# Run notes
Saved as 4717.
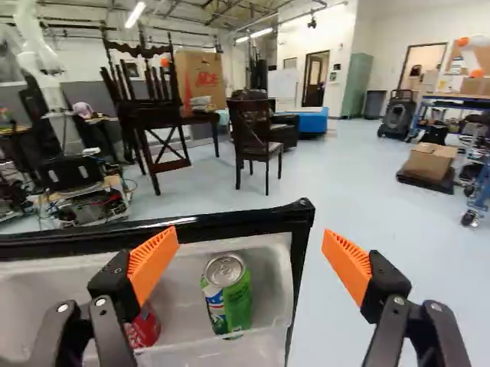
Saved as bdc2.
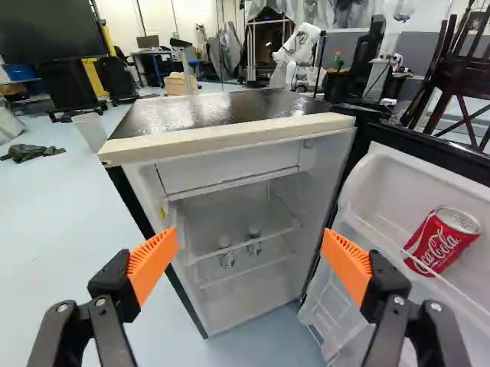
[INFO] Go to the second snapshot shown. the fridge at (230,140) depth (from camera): 0.3 m
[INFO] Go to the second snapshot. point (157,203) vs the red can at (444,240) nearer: the red can at (444,240)
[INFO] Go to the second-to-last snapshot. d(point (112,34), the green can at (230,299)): 8.5 m
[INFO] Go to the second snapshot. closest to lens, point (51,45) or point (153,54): point (51,45)
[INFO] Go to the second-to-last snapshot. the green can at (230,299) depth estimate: 0.2 m
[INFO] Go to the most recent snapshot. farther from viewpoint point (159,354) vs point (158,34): point (158,34)
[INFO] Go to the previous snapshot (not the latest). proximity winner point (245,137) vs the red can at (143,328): the red can at (143,328)
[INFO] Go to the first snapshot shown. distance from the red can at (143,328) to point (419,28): 8.0 m
